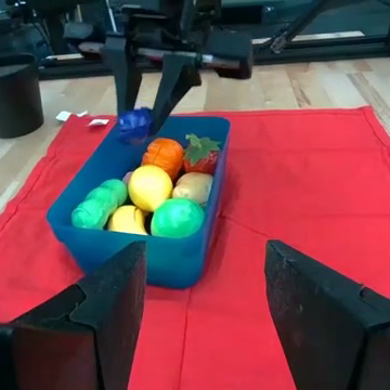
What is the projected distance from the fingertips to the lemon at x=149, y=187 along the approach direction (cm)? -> 21.6 centimetres.
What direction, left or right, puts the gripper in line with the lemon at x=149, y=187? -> Left.
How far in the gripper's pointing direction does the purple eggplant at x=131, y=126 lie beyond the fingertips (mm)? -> 229 millimetres.
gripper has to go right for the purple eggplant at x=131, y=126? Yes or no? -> No.
